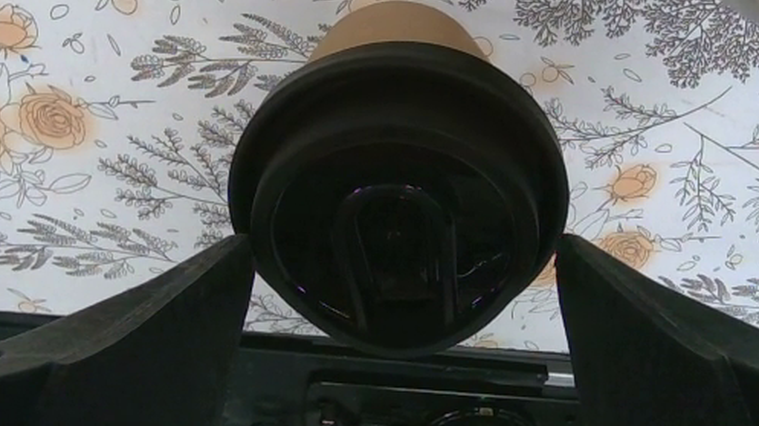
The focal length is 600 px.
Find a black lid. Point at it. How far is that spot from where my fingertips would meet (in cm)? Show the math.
Where the fingertips would meet: pixel (402, 249), depth ≈ 14.9 cm
Black lid: pixel (399, 188), depth ≈ 13.3 cm
Forward = object depth - fingertip depth = 13.3 - 14.9 = -1.6 cm
Right of the fingertips ≈ -0.1 cm
Down from the fingertips ≈ -1.5 cm
Straight-line distance = √(forward² + right² + down²) = √((-1.6)² + (-0.1)² + (-1.5)²) = 2.2 cm
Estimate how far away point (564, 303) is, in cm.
14.2
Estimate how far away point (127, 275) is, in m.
0.292
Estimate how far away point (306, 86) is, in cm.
13.0
